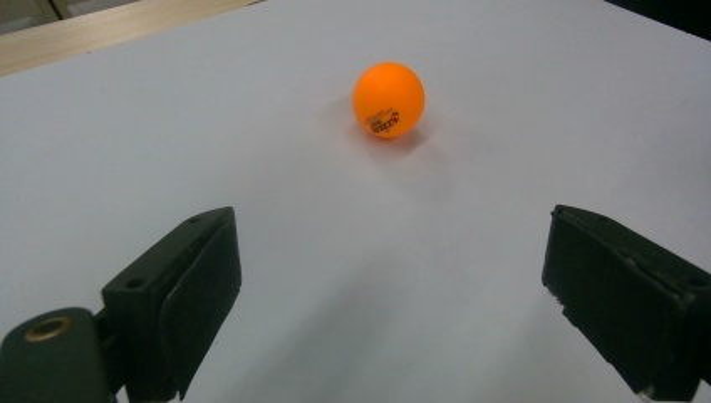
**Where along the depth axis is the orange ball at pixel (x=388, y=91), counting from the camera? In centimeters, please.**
18.4

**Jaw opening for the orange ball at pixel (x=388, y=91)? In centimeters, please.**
3.8

